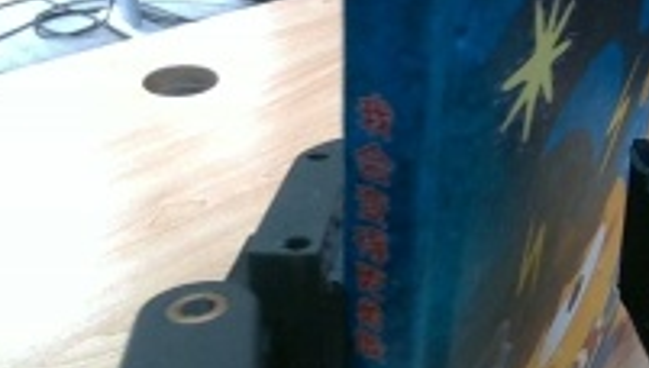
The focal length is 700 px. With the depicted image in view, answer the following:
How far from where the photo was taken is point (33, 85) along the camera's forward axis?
1.661ft

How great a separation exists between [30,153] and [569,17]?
40.8 cm

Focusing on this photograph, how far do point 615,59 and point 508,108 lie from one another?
0.039 meters

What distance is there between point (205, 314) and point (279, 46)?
0.501 meters

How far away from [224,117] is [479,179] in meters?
0.410

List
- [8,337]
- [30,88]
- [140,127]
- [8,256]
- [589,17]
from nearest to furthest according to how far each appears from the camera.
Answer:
[589,17] < [8,337] < [8,256] < [140,127] < [30,88]

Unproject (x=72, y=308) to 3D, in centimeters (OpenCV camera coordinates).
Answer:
(-10.6, 5.4, 32.5)

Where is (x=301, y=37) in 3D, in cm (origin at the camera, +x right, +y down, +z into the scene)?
(-1.5, -11.7, 57.8)

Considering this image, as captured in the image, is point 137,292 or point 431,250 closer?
point 431,250

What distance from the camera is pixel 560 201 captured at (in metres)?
0.093

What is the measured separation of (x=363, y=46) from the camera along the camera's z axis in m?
0.058

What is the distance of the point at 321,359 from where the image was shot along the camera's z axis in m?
0.077

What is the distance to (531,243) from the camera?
0.087 meters

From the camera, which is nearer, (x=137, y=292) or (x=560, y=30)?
(x=560, y=30)

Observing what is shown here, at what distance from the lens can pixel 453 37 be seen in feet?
0.177

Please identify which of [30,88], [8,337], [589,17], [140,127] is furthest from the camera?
[30,88]

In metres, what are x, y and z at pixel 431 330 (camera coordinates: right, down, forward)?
(0.011, 0.014, 0.068)

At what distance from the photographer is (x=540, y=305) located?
101 mm

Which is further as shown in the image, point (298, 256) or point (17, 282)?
point (17, 282)

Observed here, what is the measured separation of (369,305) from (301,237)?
0.043ft

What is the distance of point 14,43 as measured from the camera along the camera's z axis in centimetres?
217.2

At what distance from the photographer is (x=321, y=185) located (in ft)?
0.296

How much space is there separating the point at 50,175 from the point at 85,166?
1.8 centimetres
